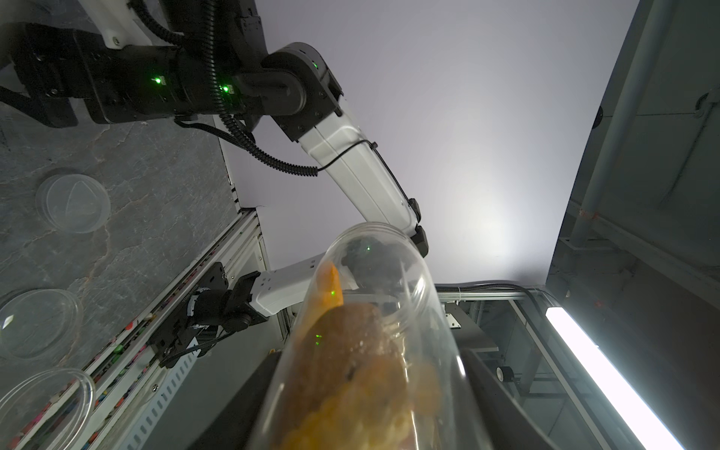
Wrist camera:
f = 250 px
Point (305, 267) lies at roughly 0.403 m from the camera.
The camera sees point (613, 129) at a depth of 1.654 m.
The camera's distance to point (178, 145) comes out to 0.449 m.
Point (293, 95) lies at roughly 0.196 m from the camera.
Point (567, 125) and point (293, 95) are 0.721 m apart.
From where the picture was taken, point (642, 321) is about 1.935 m away.
Point (305, 267) and point (613, 129) are 2.231 m apart.
The estimated depth of point (567, 125) from the camera is 0.627 m.
